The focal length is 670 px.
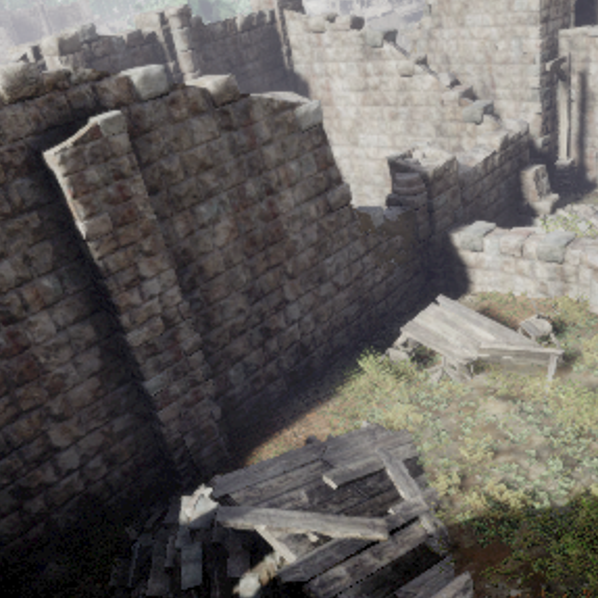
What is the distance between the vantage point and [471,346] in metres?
14.7

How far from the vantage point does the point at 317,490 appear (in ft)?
34.5

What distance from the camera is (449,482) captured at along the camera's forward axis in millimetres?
11109

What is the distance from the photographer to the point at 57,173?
10719 millimetres

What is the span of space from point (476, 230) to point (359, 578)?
1125 cm

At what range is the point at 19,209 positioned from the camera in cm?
1070

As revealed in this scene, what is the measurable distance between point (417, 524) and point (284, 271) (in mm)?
6569

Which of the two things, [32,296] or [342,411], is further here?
[342,411]

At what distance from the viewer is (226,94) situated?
42.6 feet

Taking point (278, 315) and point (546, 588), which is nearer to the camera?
point (546, 588)

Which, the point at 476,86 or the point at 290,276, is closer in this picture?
the point at 290,276

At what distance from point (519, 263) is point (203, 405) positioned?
8.96m

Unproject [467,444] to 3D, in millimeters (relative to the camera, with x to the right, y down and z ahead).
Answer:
(3164, 2733, 11907)

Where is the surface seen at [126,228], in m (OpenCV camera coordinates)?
(-2.75, -1.07, 11.52)

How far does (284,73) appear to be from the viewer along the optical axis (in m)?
26.4

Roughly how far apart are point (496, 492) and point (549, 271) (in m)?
7.82

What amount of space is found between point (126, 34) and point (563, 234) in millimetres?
14209

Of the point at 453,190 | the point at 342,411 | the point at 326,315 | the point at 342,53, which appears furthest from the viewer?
the point at 342,53

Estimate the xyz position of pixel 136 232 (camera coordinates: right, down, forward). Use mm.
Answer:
(-2618, -1015, 11670)

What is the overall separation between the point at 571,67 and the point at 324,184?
14240 millimetres

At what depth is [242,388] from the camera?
1441 cm

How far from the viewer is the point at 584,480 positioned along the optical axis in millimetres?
10344

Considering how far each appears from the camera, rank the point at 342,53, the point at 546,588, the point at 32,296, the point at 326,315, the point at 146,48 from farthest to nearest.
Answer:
the point at 342,53
the point at 146,48
the point at 326,315
the point at 32,296
the point at 546,588
